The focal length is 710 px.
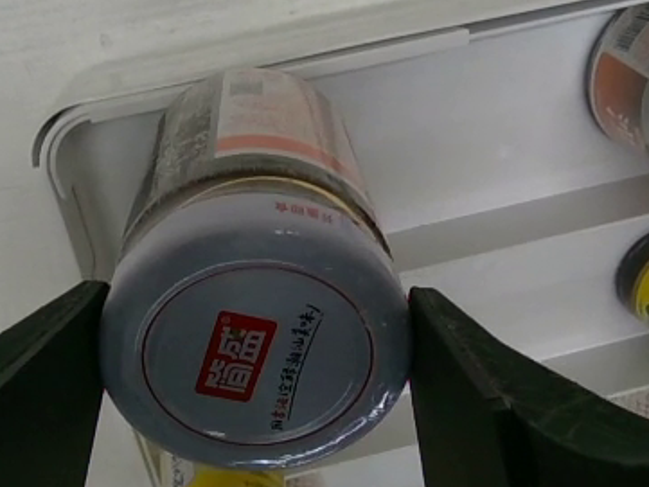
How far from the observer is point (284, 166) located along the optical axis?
0.144 metres

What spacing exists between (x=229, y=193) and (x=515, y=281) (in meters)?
0.199

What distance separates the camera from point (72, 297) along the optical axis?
13.1cm

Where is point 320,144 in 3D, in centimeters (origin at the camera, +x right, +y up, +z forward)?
(-0.1, 2.3, 16.5)

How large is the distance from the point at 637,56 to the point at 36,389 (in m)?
0.219

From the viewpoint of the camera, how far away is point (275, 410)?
0.454 ft

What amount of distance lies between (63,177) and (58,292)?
7.2 centimetres

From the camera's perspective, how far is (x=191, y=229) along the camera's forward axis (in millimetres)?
125

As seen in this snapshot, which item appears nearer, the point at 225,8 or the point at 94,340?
the point at 94,340

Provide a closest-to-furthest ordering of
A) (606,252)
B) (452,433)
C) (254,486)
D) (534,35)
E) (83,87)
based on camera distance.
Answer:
(452,433) → (254,486) → (83,87) → (534,35) → (606,252)

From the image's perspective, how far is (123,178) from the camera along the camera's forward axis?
0.820ft

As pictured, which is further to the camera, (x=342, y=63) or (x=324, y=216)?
(x=342, y=63)

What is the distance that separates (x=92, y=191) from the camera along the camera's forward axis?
9.77 inches

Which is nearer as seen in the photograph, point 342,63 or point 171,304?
point 171,304

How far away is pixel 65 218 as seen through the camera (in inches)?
8.53

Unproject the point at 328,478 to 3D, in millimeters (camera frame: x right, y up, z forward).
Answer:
(1, -109, 331)

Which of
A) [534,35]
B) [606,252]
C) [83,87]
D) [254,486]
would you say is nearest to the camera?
[254,486]

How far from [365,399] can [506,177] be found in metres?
0.164

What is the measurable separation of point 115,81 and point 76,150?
27 mm

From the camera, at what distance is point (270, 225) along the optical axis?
0.125m

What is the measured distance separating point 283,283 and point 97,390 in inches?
1.69

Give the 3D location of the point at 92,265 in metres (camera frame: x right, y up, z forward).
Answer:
(-0.082, -0.008, 0.245)

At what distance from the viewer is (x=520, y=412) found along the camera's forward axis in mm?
83
